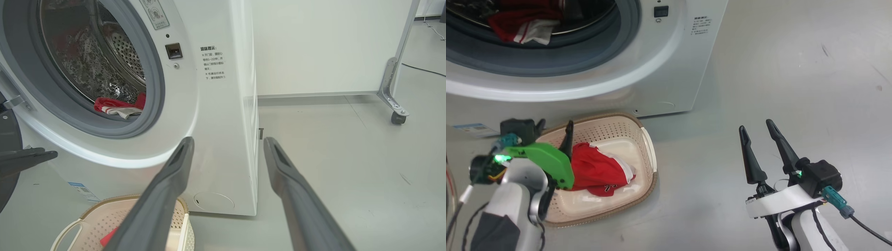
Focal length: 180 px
Along the viewing direction, how far away is point (70, 140)?
Answer:
About 0.425 meters from the camera.
Say whether the drum seen at (117, 105) is located less than 0.3 meters from the camera that shot this. Yes or no?
Answer:
no
Find the depth of point (51, 181).
Answer:
I'd estimate 0.749 meters.
In this picture, how far from the camera is point (198, 123)?
Answer:
Looks like 0.313 meters.
Check if point (226, 31) is closer to camera than point (65, 204). Yes or no?
Answer:
yes
How far does point (308, 81) lie from the point of view of this shot?
Answer:
Approximately 0.839 meters.
So is point (81, 212) further from the camera than 0.83 meters, would you say? Yes or no?
Answer:
no
